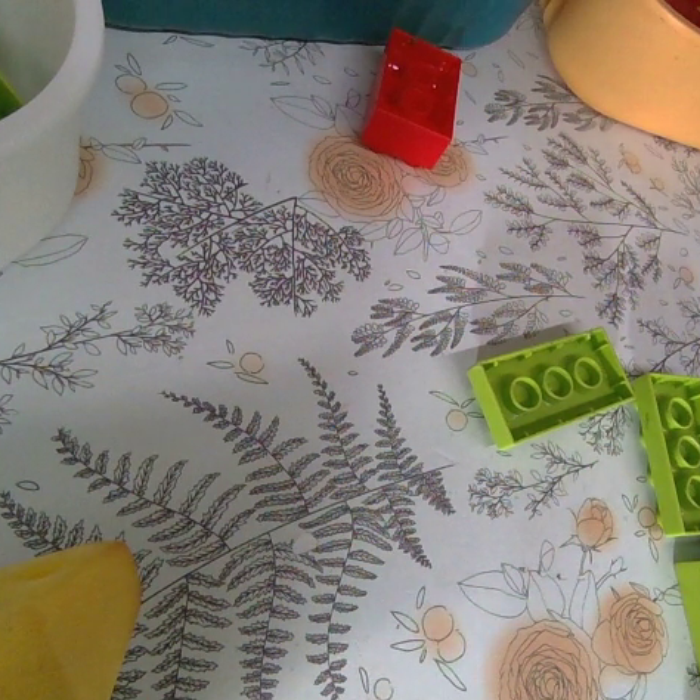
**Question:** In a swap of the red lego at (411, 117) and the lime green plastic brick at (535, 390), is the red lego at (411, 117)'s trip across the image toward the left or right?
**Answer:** right

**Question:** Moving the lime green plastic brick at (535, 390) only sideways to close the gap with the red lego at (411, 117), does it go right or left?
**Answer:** left

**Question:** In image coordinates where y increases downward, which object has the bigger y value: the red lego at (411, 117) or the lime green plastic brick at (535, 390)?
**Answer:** the lime green plastic brick

